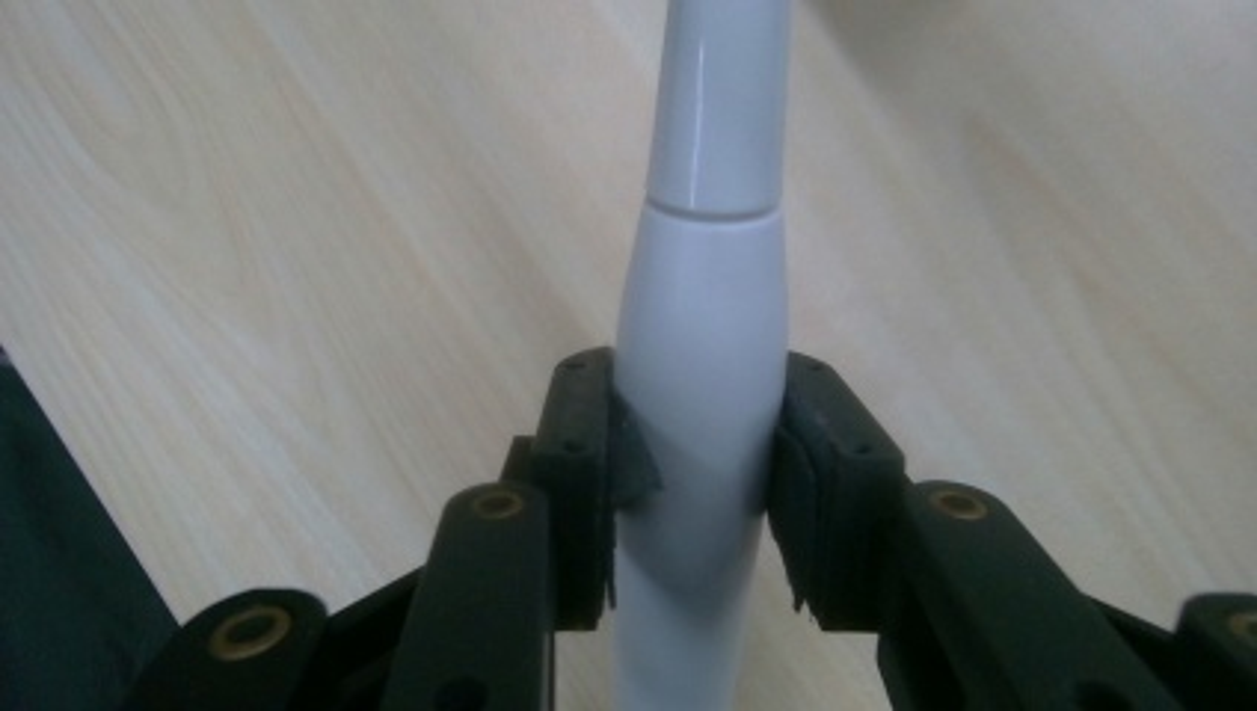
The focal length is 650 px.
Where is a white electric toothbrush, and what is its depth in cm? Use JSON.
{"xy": [701, 345], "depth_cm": 7.9}
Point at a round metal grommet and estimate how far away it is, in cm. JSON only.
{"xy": [256, 629], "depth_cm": 5.8}
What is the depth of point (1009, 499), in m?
0.176
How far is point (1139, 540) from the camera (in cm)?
17.5
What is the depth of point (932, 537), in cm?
6.5
